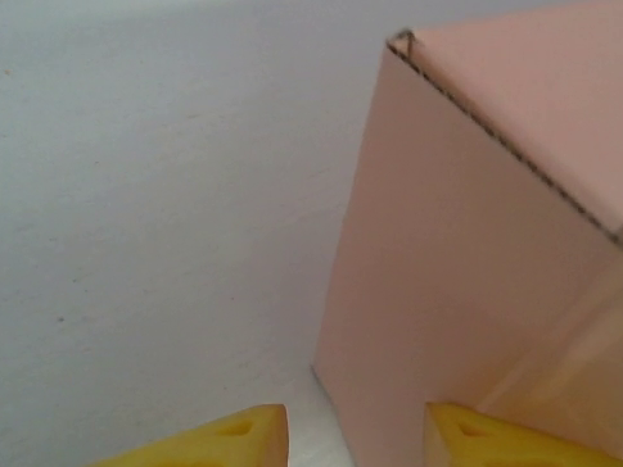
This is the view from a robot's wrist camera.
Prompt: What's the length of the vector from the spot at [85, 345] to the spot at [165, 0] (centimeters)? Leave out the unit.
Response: 10.0

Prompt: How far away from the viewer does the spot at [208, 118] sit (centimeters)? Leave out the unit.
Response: 14.6

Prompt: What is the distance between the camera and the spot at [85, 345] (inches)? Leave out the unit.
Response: 4.9

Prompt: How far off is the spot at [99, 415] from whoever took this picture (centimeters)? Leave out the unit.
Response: 12.1

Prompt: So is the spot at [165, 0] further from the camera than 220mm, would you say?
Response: no

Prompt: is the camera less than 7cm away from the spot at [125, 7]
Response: no

